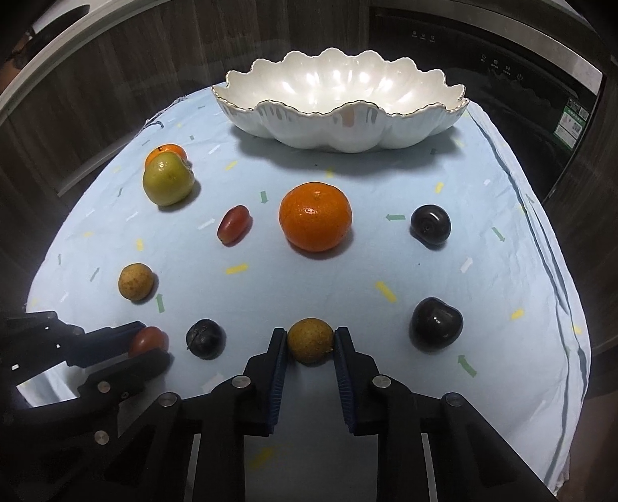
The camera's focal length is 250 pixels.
Q1. What's the depth to the large orange mandarin at column 316, row 216?
A1. 13.8 cm.

Q2. Camera-to-white scalloped bowl at column 343, row 109 range?
A2. 14.5 cm.

Q3. For the green apple-like fruit at column 168, row 183 and the small tan round fruit at column 310, row 340, how much farther from the camera is the first?
A3. 6.7 cm.

Q4. Say the depth of the speckled tan fruit at column 135, row 282.
A4. 13.3 cm.

Q5. Guess how far the surface at column 263, row 373 is from the lens.
A5. 8.3 cm.

Q6. Compared to the surface at column 218, row 131, how much farther from the lens is the surface at column 138, row 117?
A6. 17.2 cm.

Q7. Tell me how far into the scene the surface at column 232, row 73 sits, measured from the camera.
A7. 25.1 cm.

